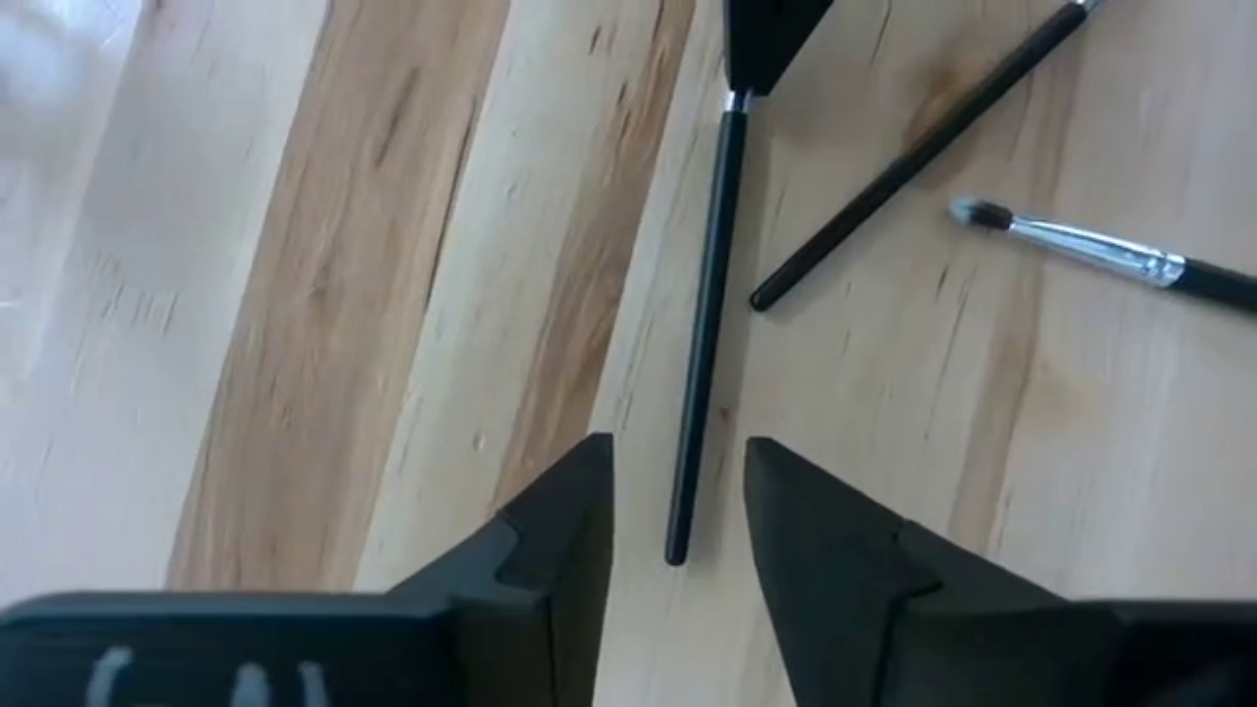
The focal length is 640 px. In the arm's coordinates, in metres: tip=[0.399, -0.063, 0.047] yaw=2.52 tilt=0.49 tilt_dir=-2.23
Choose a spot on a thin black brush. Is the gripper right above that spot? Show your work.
Thin black brush: at (706, 317)
Going straight down, the gripper lands at: (674, 466)
Error right in the picture ≈ 0.007 m
Error up in the picture ≈ 0.035 m
Picture right, in the arm's axes = (cos(yaw), sin(yaw)) = (cos(2.52), sin(2.52)) = (-0.813, 0.582)
Picture up, in the arm's axes = (-sin(yaw), cos(yaw)) = (-0.582, -0.813)
Move = error right × picture right + error up × picture up = 0.007 × (-0.813, 0.582) + 0.035 × (-0.582, -0.813) = (-0.026, -0.024) m
New position = tip + move = (0.399, -0.063) + (-0.026, -0.024) = (0.373, -0.087) m
Distance to move = √((-0.026)² + (-0.024)²) = 0.035 m
Lined up (within 0.02 m)? 0.035 ≥ 0.02, so no
